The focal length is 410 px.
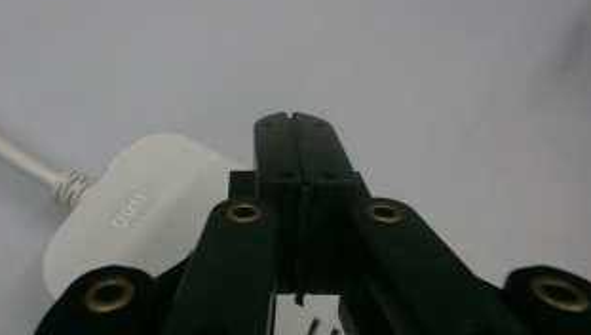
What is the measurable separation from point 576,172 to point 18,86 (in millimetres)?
276

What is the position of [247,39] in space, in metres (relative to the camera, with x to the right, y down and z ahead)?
(-0.026, -0.070, 0.224)

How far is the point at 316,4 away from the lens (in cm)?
25.0

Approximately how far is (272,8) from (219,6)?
0.102 feet

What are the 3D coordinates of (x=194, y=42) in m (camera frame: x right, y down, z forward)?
(-0.053, -0.066, 0.214)

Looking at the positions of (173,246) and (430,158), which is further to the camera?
(430,158)

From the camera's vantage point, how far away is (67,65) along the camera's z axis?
189mm

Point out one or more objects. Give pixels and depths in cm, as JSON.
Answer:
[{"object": "power strip", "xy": [145, 206], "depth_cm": 13.0}]

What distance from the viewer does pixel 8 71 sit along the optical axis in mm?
180

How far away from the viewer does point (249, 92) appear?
0.671 feet

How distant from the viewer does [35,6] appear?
203 mm

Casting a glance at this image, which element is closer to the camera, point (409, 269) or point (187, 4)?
point (409, 269)

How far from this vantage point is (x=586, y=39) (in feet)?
0.94

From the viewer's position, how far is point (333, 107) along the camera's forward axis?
0.691ft

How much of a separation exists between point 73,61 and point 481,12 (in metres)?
0.25

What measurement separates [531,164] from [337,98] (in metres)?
0.10

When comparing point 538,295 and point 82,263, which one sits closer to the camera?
point 538,295

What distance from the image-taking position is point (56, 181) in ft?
0.45
